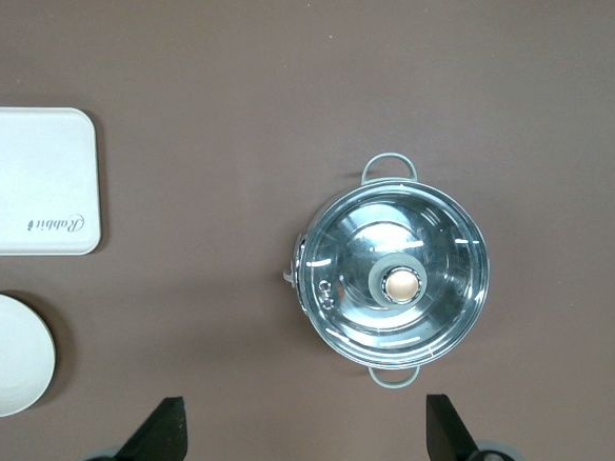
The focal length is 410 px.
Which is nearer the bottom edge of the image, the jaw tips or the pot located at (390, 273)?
the jaw tips

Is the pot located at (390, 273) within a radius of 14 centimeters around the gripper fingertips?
no

